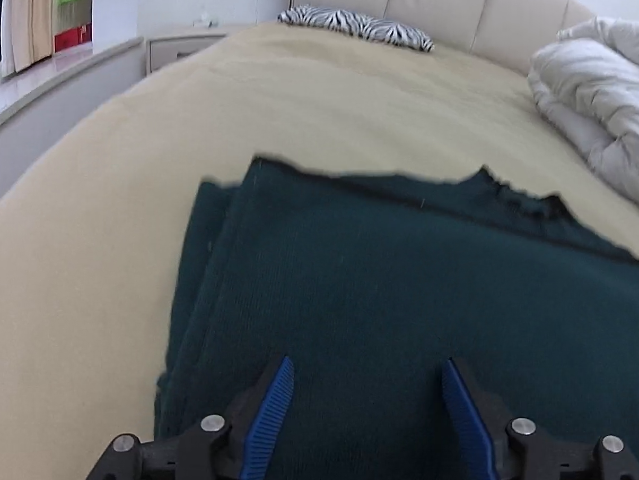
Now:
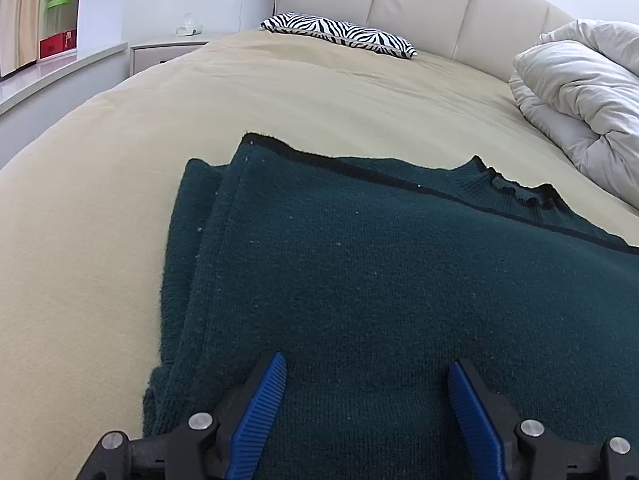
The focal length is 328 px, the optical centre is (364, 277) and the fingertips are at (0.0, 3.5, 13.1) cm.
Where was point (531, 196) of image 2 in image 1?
[537, 209]
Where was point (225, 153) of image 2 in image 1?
[236, 168]
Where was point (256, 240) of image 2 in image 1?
[262, 255]
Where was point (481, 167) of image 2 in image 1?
[488, 179]
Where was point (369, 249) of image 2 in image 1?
[371, 264]
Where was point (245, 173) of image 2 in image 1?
[253, 195]
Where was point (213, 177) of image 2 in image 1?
[224, 199]
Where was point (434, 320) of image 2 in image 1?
[432, 330]
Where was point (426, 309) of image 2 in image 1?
[425, 320]
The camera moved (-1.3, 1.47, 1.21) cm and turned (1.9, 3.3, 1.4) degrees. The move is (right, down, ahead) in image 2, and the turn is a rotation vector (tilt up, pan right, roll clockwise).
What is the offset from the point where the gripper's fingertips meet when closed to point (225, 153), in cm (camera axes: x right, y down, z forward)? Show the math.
Same point in image 1: (236, 168)
Lens distortion: too large to triangulate
Depth by eye ≈ 21.0 cm
Right of the camera ≈ -10.1 cm
Down from the camera ≈ -9.0 cm
From the fingertips = (right, down, depth) - fingertips = (-10.1, -9.0, 21.0) - (0.0, 3.5, 13.1) = (-10.1, -12.5, 7.9) cm
If I closed now, would that point be between the fingertips? no
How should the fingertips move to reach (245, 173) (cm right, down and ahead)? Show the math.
Same point in image 1: (253, 195)
Lens distortion: large, but it has little effect on this depth
Corrected for the turn = (253, 195) rotated by (-1.9, -3.3, -1.4) degrees = (231, 208)
Shift in y = 208 - 173 = 35 px
Pixels from centre = 208 - 277 = -69 px
Depth = (focal length * move down - pixels from centre * move ahead) / shift = (328 * 1.47 - (-69) * 1.21) / 35 = (482.16 - (-83.49)) / 35 = 565.65 / 35 = 16.2 cm
Right of the camera ≈ -6.4 cm
Down from the camera ≈ -5.6 cm
From the fingertips = (right, down, depth) - fingertips = (-6.4, -5.6, 16.2) - (0.0, 3.5, 13.1) = (-6.4, -9.1, 3.1) cm
If I closed now, would that point be between the fingertips? no
